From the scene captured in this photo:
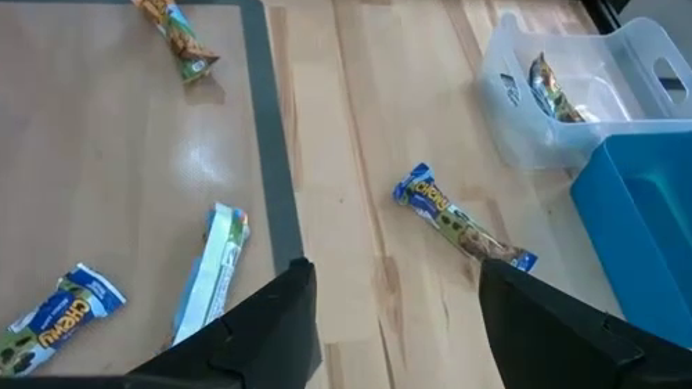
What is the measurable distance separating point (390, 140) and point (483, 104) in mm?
114

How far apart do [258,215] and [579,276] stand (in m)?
0.285

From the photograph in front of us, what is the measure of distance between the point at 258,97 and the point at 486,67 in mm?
231

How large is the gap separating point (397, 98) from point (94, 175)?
0.929 feet

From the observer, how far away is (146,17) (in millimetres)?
466

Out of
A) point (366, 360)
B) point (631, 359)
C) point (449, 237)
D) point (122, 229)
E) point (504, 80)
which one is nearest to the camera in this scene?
point (631, 359)

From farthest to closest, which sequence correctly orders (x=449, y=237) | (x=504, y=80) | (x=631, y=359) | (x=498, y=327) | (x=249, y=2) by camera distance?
(x=249, y=2)
(x=504, y=80)
(x=449, y=237)
(x=498, y=327)
(x=631, y=359)

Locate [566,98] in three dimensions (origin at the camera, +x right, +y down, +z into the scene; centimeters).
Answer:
(25.0, -10.8, 49.9)

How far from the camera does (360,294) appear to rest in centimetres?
35.1

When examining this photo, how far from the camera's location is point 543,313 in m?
0.075

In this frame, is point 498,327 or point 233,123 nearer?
point 498,327

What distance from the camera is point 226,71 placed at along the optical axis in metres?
0.446

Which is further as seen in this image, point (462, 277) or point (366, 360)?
point (462, 277)

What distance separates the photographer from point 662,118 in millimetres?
462

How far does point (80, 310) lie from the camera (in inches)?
11.68

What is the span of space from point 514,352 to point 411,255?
0.290 metres

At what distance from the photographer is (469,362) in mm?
336

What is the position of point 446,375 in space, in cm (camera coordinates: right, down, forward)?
(7.5, 13.5, 32.8)

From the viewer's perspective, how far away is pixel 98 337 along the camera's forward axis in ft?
1.011

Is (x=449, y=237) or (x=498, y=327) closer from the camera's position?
(x=498, y=327)

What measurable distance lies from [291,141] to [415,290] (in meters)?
0.173

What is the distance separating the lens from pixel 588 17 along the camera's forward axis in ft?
1.928

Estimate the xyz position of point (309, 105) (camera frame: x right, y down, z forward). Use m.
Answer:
(-0.035, -0.085, 0.440)
